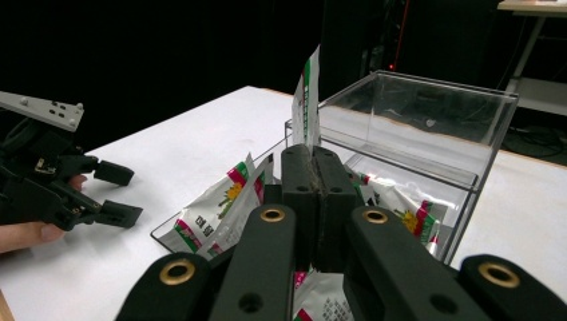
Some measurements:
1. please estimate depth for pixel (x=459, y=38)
1351 mm
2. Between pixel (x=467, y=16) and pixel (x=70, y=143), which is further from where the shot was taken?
Pixel (x=467, y=16)
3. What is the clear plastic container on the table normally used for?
It is normally used for storing or displaying small items.
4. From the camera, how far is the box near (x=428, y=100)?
345 mm
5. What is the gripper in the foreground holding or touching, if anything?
It seems to be holding a printed packet.
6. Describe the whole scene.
A black gripper reaches over a white table toward a clear plastic container with colorful printed packets in it. On the left, part of a hand is visible next to another black gripper. The background is mostly dark, with part of a light-colored table or shelf at the upper right.
